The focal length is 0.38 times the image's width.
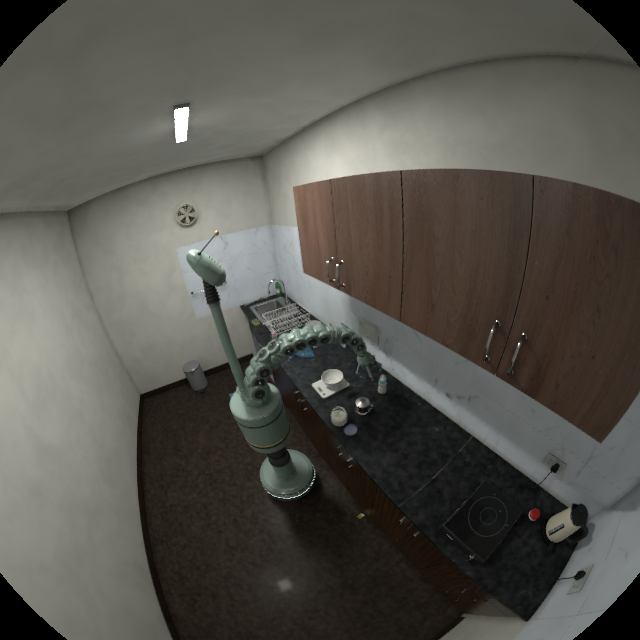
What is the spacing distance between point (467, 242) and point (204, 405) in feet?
10.115

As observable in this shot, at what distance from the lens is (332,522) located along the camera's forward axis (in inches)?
57.31

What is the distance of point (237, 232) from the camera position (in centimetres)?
270.5

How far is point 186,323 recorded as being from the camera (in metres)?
2.793

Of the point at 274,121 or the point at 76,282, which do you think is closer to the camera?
the point at 274,121

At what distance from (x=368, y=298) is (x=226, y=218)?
2.245 meters

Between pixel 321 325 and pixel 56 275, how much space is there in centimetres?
247.6

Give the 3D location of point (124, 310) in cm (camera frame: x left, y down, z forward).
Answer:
(234.3, -11.4, 229.5)

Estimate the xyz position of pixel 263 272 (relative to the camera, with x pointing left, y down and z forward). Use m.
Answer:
(0.730, -0.614, 3.080)

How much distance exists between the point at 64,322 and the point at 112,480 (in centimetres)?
144.2

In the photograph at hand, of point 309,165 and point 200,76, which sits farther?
point 309,165

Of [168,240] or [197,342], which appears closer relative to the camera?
[168,240]

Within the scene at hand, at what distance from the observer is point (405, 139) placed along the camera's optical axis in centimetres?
93.1

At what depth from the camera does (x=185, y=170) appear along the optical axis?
209.4 centimetres

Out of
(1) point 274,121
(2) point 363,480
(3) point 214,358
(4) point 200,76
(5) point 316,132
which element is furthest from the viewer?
(3) point 214,358

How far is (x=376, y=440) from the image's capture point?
4.087ft

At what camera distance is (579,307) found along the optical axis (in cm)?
34.8

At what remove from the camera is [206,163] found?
85.81 inches

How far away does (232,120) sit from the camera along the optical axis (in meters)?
1.137

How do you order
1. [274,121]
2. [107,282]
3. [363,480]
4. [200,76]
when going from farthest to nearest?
1. [107,282]
2. [274,121]
3. [363,480]
4. [200,76]

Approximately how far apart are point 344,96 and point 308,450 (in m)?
2.758

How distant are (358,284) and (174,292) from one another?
7.860 ft

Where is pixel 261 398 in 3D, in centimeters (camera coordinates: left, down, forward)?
(30.0, 40.2, 119.2)
